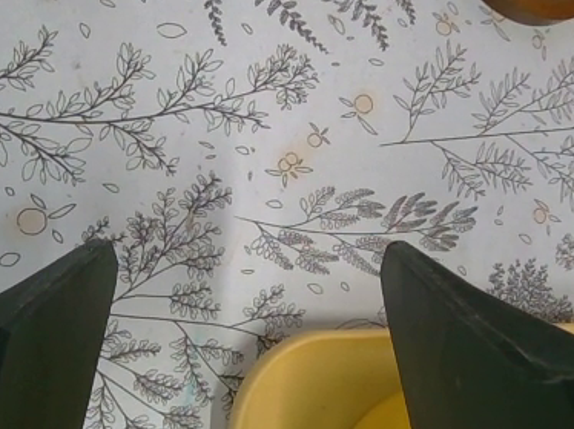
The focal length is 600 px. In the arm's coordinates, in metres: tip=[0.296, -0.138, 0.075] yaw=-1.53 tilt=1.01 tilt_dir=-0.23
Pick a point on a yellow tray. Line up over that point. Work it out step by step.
Yellow tray: pixel (313, 386)
Spot straight below the gripper: (173, 245)
Gap right in the image ≈ 0.054 m
Gap up in the image ≈ -0.053 m
Image right, in the arm's axes = (cos(yaw), sin(yaw)) = (cos(-1.53), sin(-1.53)) = (0.041, -0.999)
Image up, in the arm's axes = (-sin(yaw), cos(yaw)) = (0.999, 0.041)
Move = gap right * image right + gap up * image up = 0.054 * (0.041, -0.999) + (-0.053) * (0.999, 0.041) = (-0.051, -0.056) m
New position = tip + move = (0.296, -0.138) + (-0.051, -0.056) = (0.245, -0.194) m
Length of the move = sqrt((-0.051)^2 + (-0.056)^2) = 0.076 m
Already lined up (within 0.02 m)? 0.076 >= 0.02, so no
